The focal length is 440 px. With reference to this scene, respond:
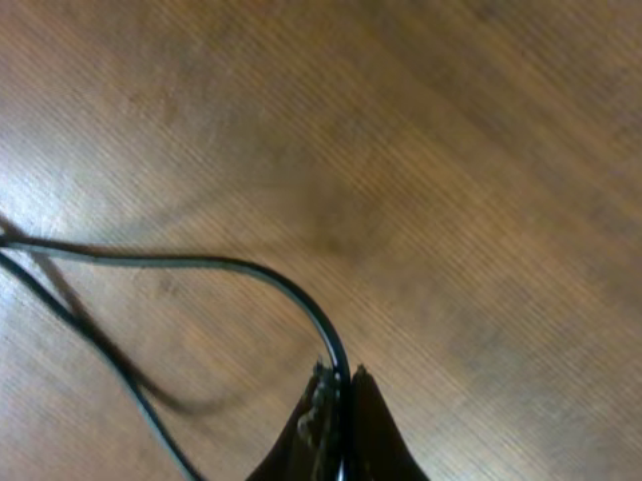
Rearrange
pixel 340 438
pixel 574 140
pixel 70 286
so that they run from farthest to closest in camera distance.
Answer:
pixel 70 286 > pixel 574 140 > pixel 340 438

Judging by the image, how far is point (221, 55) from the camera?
12.6cm

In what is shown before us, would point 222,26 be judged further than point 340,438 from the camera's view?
Yes

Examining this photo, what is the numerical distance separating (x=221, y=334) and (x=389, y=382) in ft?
0.17

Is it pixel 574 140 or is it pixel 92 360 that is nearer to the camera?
pixel 574 140

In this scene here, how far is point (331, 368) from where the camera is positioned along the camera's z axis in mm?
131

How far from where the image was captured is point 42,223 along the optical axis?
0.14 meters

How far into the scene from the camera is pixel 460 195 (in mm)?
122

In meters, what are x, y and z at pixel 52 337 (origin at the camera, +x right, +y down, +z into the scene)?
(-0.084, 0.031, 0.142)

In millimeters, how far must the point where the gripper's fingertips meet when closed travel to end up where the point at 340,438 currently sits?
27

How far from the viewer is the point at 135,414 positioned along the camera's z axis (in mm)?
142

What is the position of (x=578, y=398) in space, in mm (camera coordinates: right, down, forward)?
(77, 47, 123)

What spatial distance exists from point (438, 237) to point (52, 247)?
0.385 ft

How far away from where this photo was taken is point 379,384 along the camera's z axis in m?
0.13

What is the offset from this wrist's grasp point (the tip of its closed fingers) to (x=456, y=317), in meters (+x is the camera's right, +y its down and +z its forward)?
(0.034, -0.011, 0.031)

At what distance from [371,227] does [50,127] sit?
100 millimetres

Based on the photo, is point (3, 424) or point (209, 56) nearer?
point (209, 56)

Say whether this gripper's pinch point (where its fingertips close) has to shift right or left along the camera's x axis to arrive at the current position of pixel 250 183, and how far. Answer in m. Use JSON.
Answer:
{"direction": "left", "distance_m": 0.026}

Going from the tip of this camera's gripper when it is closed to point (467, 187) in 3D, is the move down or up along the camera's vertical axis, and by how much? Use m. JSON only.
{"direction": "up", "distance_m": 0.049}

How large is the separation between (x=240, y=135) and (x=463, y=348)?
0.297 ft

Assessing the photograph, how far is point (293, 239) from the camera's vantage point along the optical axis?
129 mm

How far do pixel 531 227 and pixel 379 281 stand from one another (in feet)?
0.15

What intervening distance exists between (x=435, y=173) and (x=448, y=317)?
0.139ft

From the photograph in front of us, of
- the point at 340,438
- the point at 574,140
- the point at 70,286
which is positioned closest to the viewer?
the point at 340,438

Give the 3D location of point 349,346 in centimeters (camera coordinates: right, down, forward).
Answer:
(0.9, 3.2, 13.1)

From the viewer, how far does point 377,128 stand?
123 mm

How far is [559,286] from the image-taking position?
0.396 feet
